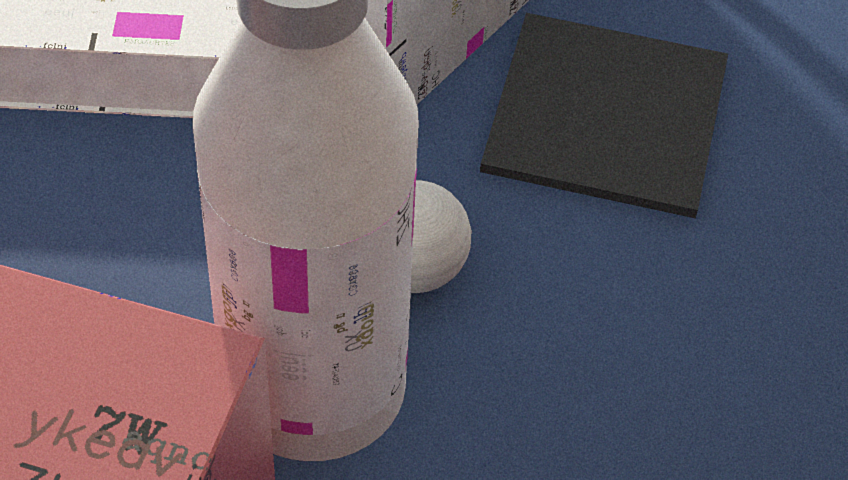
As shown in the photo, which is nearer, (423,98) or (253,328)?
(253,328)

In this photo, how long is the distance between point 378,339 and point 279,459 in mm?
61

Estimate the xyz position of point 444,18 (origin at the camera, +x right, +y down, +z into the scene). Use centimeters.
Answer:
(0.7, -7.4, 56.5)

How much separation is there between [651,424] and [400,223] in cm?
12.4

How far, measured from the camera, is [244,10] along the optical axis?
37.8 centimetres

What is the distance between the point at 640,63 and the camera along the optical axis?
59.4 cm

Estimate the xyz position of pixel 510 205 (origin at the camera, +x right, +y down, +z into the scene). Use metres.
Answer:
(0.028, -0.011, 0.559)

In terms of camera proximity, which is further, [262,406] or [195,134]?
[262,406]

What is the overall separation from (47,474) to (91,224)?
15.5 cm

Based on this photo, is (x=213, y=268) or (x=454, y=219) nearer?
(x=213, y=268)

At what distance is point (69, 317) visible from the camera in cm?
43.5

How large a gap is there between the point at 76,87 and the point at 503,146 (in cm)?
14.4

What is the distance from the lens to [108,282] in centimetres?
53.4

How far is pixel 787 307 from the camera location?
1.764ft

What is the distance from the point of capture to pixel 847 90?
0.595 m

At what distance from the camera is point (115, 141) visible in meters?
0.570

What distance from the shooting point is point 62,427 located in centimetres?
41.5
